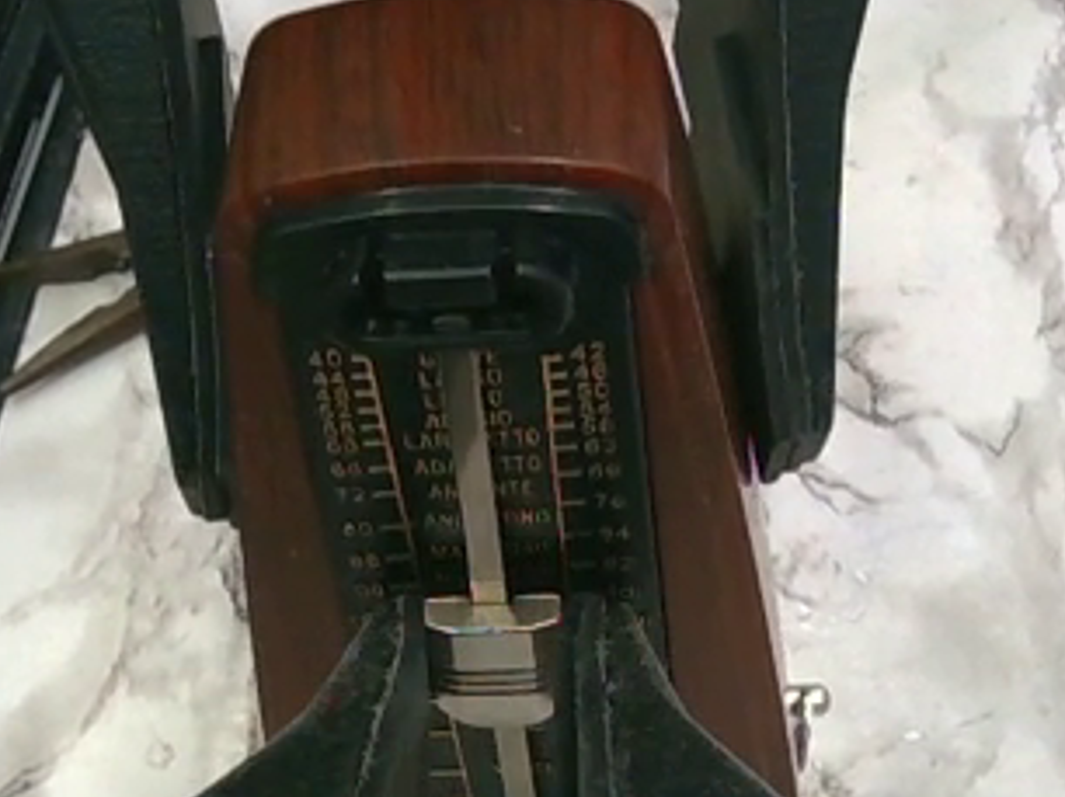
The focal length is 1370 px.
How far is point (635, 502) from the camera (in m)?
0.134
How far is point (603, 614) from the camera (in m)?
0.138
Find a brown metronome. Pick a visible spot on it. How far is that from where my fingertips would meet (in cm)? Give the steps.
Where the fingertips would meet: at (520, 634), depth ~ 14.9 cm
Brown metronome: at (475, 360), depth ~ 12.0 cm
Ahead = object depth - fingertip depth = 12.0 - 14.9 = -2.9 cm
Right of the fingertips ~ -0.3 cm
Down from the fingertips ~ -2.8 cm
Straight-line distance = sqrt(ahead**2 + right**2 + down**2) = sqrt((-2.9)**2 + (-0.3)**2 + (-2.8)**2) = 4.0 cm
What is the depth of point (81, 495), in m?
0.332
